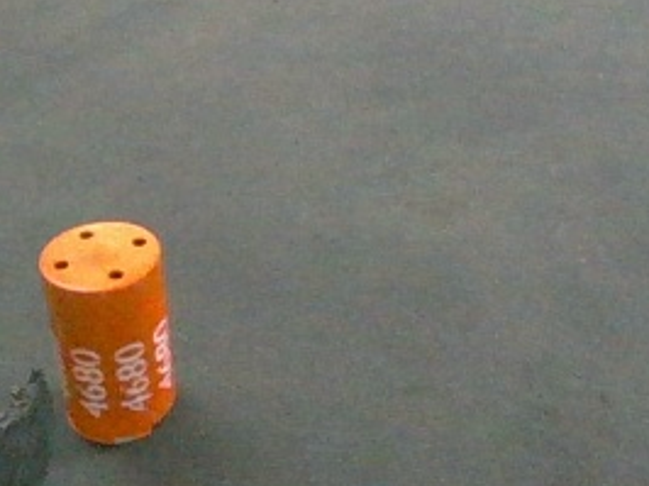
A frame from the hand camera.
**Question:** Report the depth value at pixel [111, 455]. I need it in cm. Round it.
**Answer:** 39

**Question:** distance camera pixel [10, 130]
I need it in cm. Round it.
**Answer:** 63

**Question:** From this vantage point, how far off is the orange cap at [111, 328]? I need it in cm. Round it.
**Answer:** 36

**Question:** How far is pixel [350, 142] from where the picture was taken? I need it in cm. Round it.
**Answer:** 63

